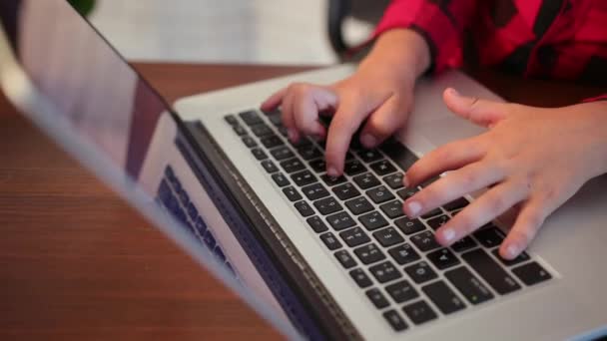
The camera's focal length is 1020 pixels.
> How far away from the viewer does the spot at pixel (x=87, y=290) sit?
64 centimetres
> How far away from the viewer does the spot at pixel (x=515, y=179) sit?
69 centimetres
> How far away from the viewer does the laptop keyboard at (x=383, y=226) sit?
68 centimetres
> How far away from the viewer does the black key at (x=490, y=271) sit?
64 centimetres
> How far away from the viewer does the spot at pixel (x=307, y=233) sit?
68 centimetres
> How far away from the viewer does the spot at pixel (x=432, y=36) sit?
89 centimetres
